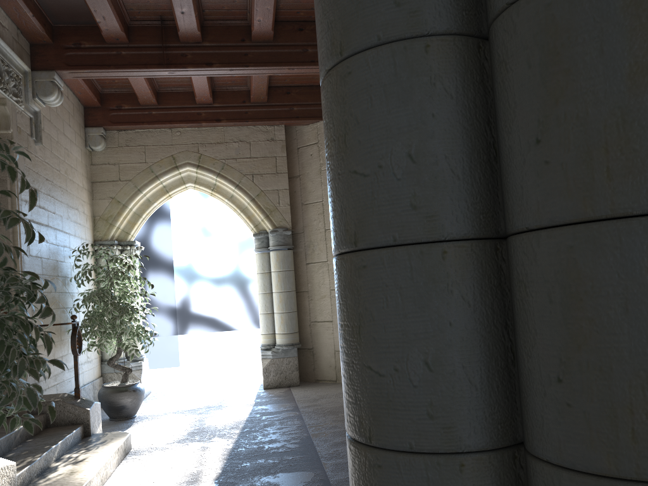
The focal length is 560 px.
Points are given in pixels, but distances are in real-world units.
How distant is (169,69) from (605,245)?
15.4 feet

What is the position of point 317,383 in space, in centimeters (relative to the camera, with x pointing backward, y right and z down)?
(-627, -7, 128)

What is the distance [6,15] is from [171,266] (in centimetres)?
429

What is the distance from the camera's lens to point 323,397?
5446mm

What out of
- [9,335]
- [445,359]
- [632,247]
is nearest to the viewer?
[632,247]

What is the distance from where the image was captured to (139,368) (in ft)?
19.9

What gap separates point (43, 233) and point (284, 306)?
2.60m

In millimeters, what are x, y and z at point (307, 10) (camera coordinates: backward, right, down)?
(-4613, -133, -2129)

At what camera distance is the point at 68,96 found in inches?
213

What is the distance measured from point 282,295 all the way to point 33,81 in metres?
3.12

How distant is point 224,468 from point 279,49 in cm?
335

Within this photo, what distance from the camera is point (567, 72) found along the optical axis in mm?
521

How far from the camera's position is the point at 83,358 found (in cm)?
535

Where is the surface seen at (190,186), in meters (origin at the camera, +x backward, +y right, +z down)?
(-6.38, -1.52, -0.93)

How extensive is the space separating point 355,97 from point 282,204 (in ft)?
18.7

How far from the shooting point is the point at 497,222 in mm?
634

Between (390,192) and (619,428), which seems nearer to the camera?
(619,428)

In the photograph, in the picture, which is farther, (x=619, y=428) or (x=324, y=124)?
(x=324, y=124)

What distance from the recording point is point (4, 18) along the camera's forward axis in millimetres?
4004

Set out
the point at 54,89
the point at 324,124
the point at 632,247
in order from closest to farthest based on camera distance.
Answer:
1. the point at 632,247
2. the point at 324,124
3. the point at 54,89

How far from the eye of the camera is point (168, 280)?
7911mm

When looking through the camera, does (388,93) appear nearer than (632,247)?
No

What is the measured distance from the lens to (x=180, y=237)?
7963mm
